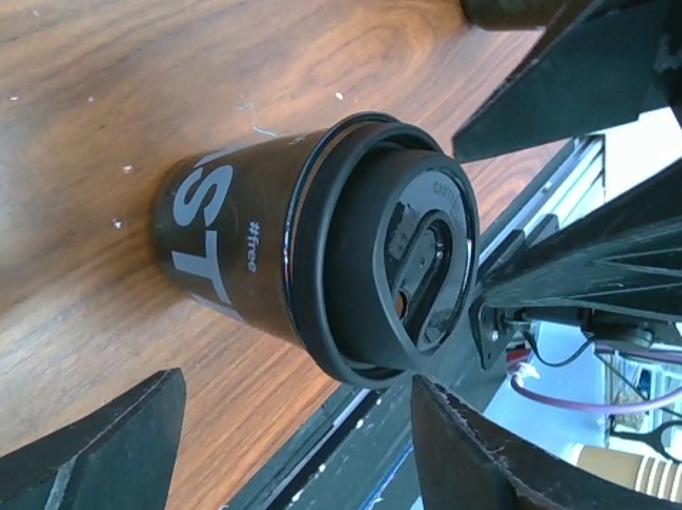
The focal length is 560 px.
> depth check: pixel column 470, row 39 vs pixel column 30, row 12, which is farther
pixel column 470, row 39
> From where this photo was taken, how far away is pixel column 625, row 355? Round it.
0.48 metres
> Which is further off, pixel column 655, row 71 or pixel column 194, row 14?
pixel column 194, row 14
> How much larger is the depth of pixel column 495, row 250 than that of pixel column 149, row 278? Round it.
0.29 metres
> So how far is pixel column 625, row 355 from pixel column 194, row 14? Round it.
0.43 metres
> How far from pixel column 655, row 71 is pixel column 30, row 12? Round it.
0.21 metres
